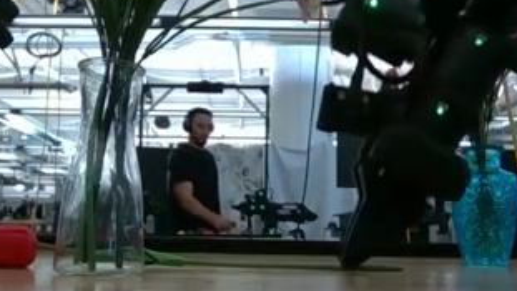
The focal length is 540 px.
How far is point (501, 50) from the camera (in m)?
0.400
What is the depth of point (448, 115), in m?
0.397
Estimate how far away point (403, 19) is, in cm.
40.9
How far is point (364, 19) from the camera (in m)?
0.418
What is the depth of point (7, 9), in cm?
33.1
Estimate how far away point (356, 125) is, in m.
0.409
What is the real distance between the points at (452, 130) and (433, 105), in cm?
2.4
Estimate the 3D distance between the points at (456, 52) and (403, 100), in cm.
5.2
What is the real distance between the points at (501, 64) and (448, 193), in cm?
13.7
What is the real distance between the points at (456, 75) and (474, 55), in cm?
1.9
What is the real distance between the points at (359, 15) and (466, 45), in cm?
8.1
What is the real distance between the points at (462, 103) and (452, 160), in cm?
8.6
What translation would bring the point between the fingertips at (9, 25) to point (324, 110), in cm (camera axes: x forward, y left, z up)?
6.5, -21.3, -4.8
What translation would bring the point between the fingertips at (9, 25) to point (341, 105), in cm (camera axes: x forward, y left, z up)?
4.4, -22.2, -4.6
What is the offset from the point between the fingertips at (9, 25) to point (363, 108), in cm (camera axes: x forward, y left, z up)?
4.2, -23.7, -4.9
